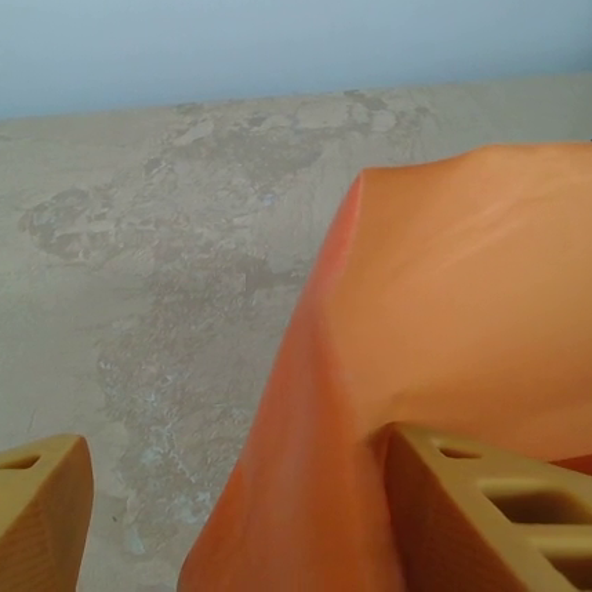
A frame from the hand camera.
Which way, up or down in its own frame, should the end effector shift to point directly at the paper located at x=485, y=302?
Up.
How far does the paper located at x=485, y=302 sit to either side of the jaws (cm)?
Right 4.6 centimetres.
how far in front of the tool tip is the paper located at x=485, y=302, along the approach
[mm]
16 millimetres.
